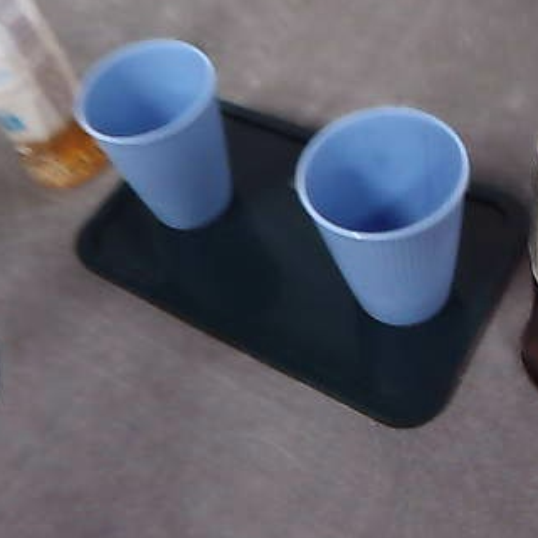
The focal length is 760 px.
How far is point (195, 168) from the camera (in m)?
0.458
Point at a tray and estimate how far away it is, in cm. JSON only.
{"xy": [254, 279], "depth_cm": 46.8}
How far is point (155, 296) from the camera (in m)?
0.473
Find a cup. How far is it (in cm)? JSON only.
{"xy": [382, 175], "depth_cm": 42.1}
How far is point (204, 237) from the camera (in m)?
0.496
